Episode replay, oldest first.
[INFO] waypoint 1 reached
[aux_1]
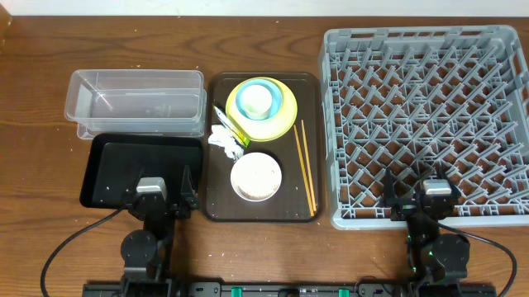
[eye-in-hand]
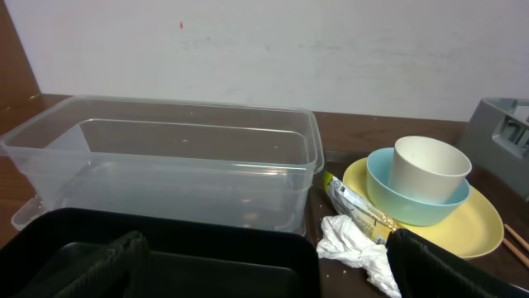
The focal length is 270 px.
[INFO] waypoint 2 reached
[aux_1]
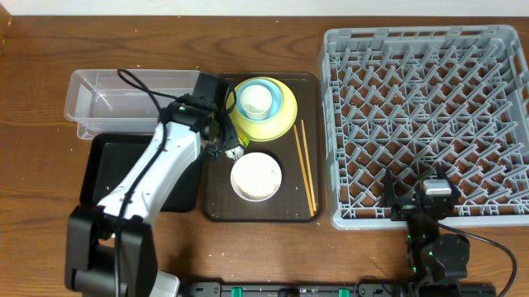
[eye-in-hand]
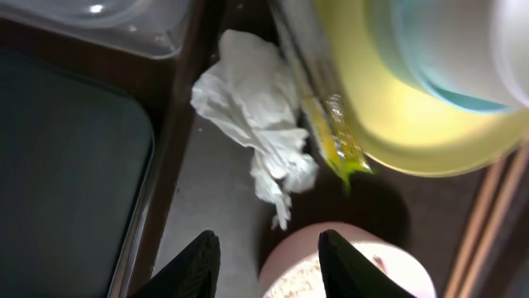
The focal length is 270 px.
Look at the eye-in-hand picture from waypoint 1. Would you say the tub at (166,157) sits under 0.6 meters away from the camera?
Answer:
Yes.
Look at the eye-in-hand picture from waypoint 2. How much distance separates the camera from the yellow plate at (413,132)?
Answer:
0.185 meters.
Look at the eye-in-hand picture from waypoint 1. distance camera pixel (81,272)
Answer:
0.065 meters.
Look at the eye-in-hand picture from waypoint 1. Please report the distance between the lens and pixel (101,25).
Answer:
0.544 meters.
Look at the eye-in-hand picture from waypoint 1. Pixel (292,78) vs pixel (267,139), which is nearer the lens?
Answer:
Pixel (267,139).
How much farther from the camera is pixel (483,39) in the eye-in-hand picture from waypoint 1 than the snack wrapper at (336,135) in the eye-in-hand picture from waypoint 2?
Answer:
0.380 meters.
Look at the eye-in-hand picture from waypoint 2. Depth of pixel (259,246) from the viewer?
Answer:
0.192 meters.
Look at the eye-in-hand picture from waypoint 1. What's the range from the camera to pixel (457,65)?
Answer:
0.546 meters.
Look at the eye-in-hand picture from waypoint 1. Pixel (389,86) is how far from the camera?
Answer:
0.577 meters.
